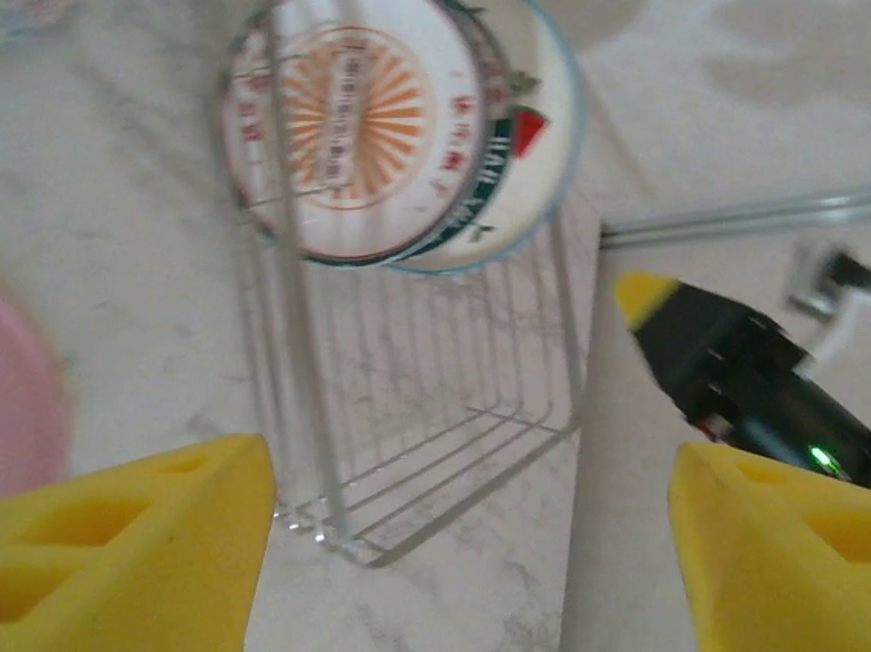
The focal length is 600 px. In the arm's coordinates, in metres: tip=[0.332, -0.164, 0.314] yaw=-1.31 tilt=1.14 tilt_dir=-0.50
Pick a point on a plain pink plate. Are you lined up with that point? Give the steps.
Plain pink plate: pixel (26, 417)
Going straight down, the gripper lands: left of the picture
Error right in the picture: about 0.033 m
Error up in the picture: about 0.001 m
Picture right, in the arm's axes = (cos(yaw), sin(yaw)) = (cos(-1.31), sin(-1.31)) = (0.258, -0.966)
Picture up, in the arm's axes = (-sin(yaw), cos(yaw)) = (0.966, 0.258)
Move = error right * picture right + error up * picture up = 0.033 * (0.258, -0.966) + 0.001 * (0.966, 0.258) = (0.009, -0.032) m
Goal = tip + move = (0.332, -0.164) + (0.009, -0.032) = (0.341, -0.196) m
Distance to move = sqrt(0.009^2 + (-0.032)^2) = 0.033 m
Lined up (within 0.02 m)? 0.033 >= 0.02, so no
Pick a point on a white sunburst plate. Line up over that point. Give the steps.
White sunburst plate: pixel (420, 132)
Going straight down, the gripper lands: left of the picture
Error right in the picture: about 0.178 m
Error up in the picture: about 0.170 m
Picture right, in the arm's axes = (cos(yaw), sin(yaw)) = (cos(-1.31), sin(-1.31)) = (0.258, -0.966)
Picture up, in the arm's axes = (-sin(yaw), cos(yaw)) = (0.966, 0.258)
Move = error right * picture right + error up * picture up = 0.178 * (0.258, -0.966) + 0.170 * (0.966, 0.258) = (0.210, -0.128) m
Goal = tip + move = (0.332, -0.164) + (0.210, -0.128) = (0.542, -0.292) m
Distance to move = sqrt(0.210^2 + (-0.128)^2) = 0.246 m
Already lined up (within 0.02 m)? 0.246 >= 0.02, so no
